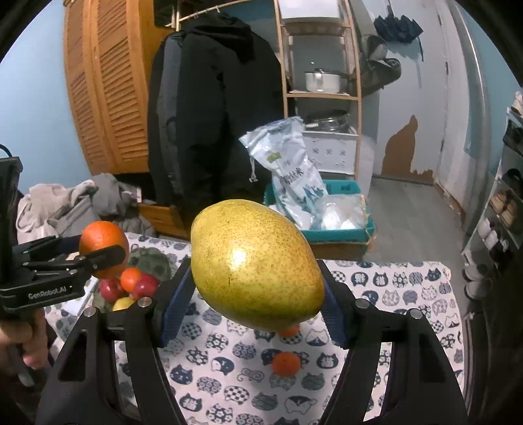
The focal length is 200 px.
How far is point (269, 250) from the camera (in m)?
0.078
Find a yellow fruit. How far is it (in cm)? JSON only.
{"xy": [255, 267], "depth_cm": 7.5}
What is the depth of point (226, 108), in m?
0.584
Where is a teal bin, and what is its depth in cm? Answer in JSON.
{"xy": [356, 236], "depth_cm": 52.7}
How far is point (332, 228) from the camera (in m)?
0.558
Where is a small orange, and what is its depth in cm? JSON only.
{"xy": [286, 363], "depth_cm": 24.3}
